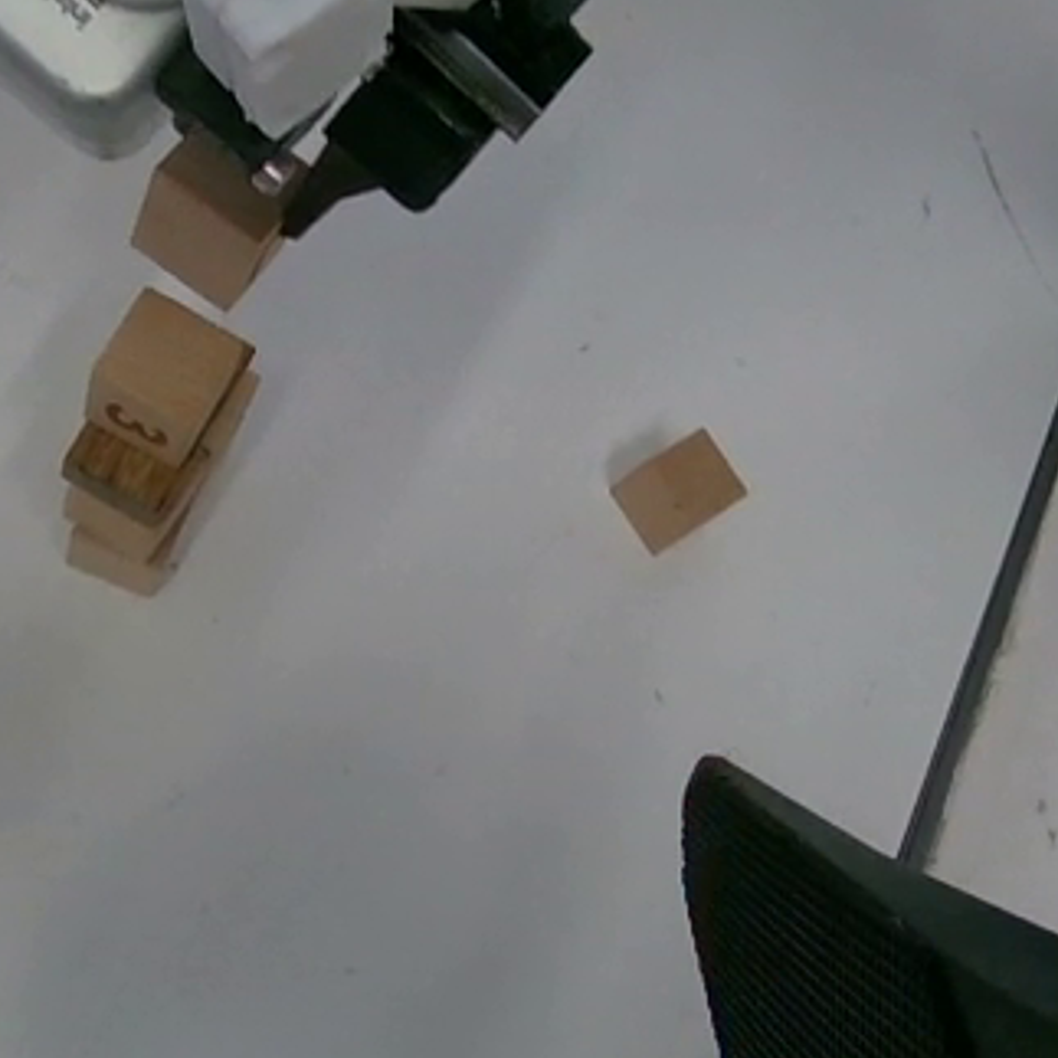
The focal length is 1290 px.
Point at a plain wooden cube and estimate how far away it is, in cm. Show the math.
Position in the image: (211, 230)
Opposite edges: (150, 189), (275, 254)
Size in the image = sqrt((275 - 150)**2 + (254 - 189)**2) = 141 px
True size ~ 3.3 cm
Depth = focal length * true size / size in the image = 1290 * 3.3 / 141 = 30.2 cm
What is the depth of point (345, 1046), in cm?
39.9
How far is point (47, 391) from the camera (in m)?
0.427
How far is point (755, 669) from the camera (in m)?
0.477
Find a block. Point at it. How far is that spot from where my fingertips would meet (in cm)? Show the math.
Where the fingertips would meet: pixel (304, 776), depth ~ 14.9 cm
Block: pixel (682, 486), depth ~ 45.4 cm
Ahead = object depth - fingertip depth = 45.4 - 14.9 = 30.5 cm
Right of the fingertips ~ 12.2 cm
Down from the fingertips ~ -6.6 cm
Distance = sqrt(ahead**2 + right**2 + down**2) = sqrt(30.5**2 + 12.2**2 + (-6.6)**2) = 33.5 cm
